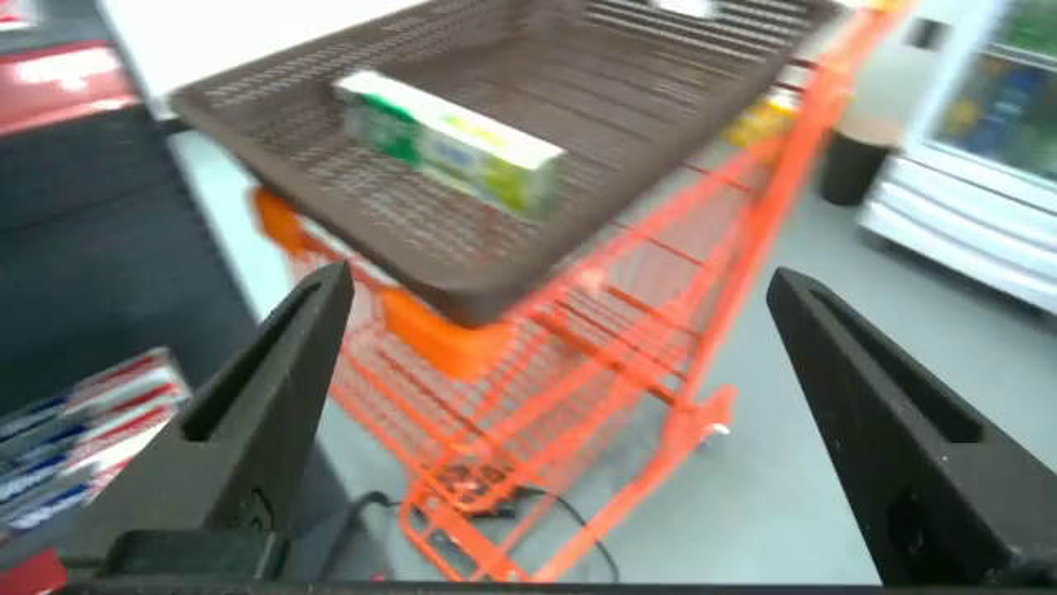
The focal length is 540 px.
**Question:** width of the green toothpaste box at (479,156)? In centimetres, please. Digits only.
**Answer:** 5.8

